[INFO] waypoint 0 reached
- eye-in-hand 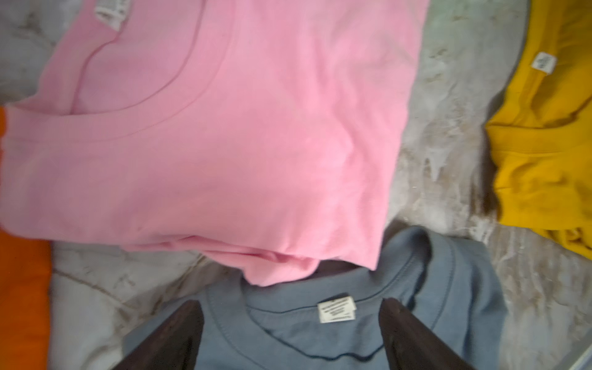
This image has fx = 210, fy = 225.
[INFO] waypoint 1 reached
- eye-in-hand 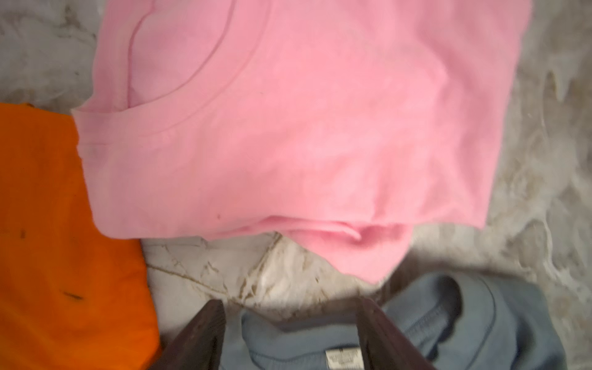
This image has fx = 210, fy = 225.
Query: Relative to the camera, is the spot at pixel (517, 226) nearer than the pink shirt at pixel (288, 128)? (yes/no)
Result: No.
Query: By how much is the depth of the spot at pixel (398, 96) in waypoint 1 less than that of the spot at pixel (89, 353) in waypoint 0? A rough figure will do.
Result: 0.03 metres.
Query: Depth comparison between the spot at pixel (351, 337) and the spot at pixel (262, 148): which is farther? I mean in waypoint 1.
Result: The spot at pixel (351, 337).
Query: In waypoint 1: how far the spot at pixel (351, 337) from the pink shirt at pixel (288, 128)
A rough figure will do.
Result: 0.14 metres.
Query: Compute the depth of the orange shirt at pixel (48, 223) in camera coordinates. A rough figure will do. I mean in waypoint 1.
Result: 0.13 metres.
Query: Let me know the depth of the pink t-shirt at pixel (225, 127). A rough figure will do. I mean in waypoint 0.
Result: 0.14 metres.
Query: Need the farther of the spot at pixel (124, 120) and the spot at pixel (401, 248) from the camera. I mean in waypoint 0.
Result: The spot at pixel (401, 248).
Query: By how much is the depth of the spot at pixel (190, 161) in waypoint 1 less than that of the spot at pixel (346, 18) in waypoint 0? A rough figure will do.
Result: 0.02 metres.
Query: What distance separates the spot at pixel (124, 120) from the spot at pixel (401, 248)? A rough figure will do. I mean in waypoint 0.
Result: 0.22 metres.
